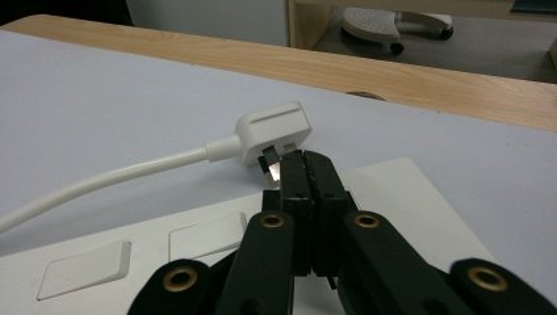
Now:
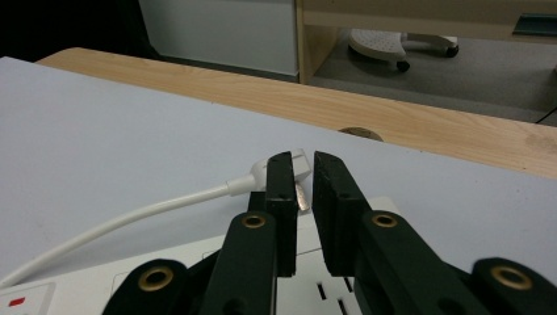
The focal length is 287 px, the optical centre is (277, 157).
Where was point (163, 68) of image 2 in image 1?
[139, 34]
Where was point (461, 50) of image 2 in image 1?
[455, 32]
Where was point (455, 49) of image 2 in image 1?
[449, 31]
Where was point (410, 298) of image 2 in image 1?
on the gripper
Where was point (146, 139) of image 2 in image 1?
[113, 104]
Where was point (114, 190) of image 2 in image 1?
[70, 161]
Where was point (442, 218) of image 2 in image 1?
[471, 186]
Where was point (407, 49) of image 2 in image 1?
[401, 31]
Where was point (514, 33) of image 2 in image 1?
[512, 11]
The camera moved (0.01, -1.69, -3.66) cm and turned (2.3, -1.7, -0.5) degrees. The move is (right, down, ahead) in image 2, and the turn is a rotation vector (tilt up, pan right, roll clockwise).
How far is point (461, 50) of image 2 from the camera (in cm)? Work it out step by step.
In image 1: (455, 32)
Lens distortion: small
Corrected for the turn = (455, 32) rotated by (-2.3, 1.7, 0.5) degrees = (465, 45)
Shift in y = 45 − 50 = -5 px, too small to triangulate
Depth by eye ≈ 170.8 cm
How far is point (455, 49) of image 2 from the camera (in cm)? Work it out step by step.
In image 1: (449, 31)
Lens distortion: small
Corrected for the turn = (449, 31) rotated by (-2.3, 1.7, 0.5) degrees = (459, 44)
Shift in y = 44 − 49 = -5 px, too small to triangulate
Depth by eye ≈ 162.5 cm
